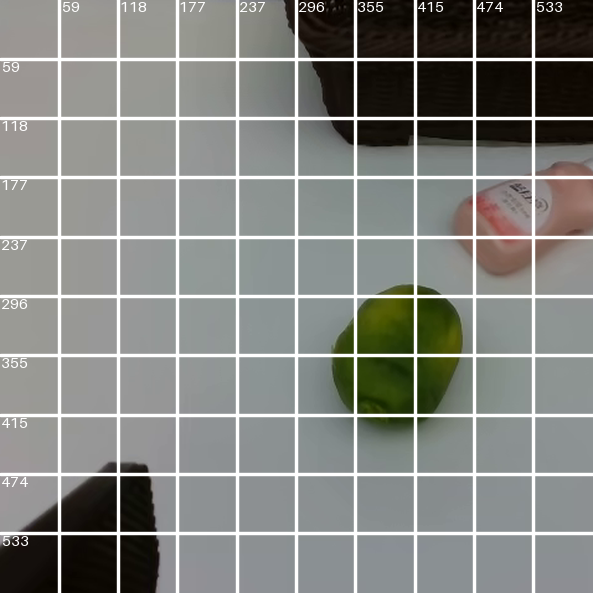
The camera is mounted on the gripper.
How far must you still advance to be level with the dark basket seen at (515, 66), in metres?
0.360 m from the fingertips.
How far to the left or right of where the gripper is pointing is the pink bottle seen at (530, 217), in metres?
Something like 0.089 m right.
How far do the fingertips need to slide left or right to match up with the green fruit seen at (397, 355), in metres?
0.010 m right.
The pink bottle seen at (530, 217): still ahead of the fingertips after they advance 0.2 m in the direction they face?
yes
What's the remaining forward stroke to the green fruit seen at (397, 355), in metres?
0.216 m more.
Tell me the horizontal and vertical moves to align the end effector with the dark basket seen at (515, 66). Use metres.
0.082 m right and 0.028 m up in the end effector's frame.
